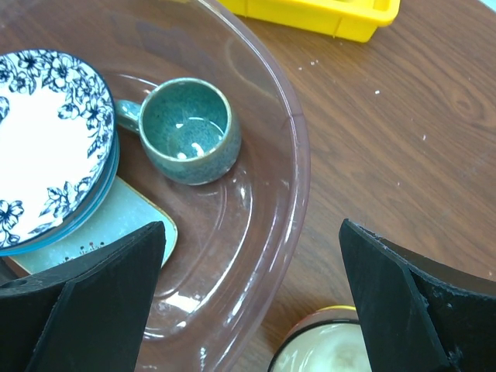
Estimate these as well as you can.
I need the approach-axis distance from the fingertips to the blue-floral plate at x=57, y=112. Tell me briefly.
18.8 centimetres forward.

The blue-floral plate at x=57, y=112, left or right of the fingertips, and how much? Reply in plain English.
20.9 centimetres to the left to line up with the blue-floral plate at x=57, y=112.

